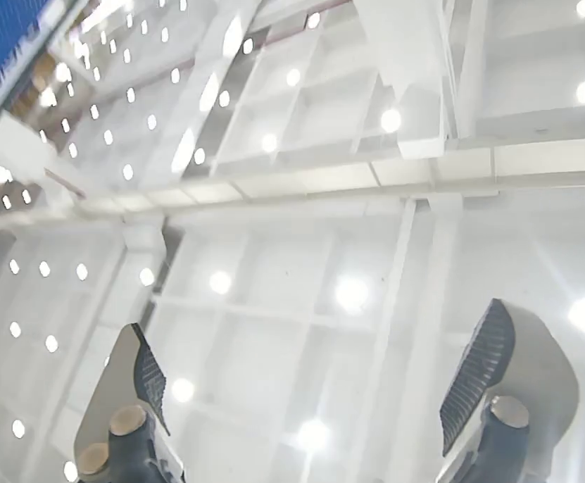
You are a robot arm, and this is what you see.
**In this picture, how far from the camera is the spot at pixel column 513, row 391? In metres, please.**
0.067 m

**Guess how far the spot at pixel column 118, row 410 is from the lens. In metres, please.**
0.081 m

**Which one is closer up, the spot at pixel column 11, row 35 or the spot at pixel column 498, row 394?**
the spot at pixel column 498, row 394

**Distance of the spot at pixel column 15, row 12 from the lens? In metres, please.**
1.858 m

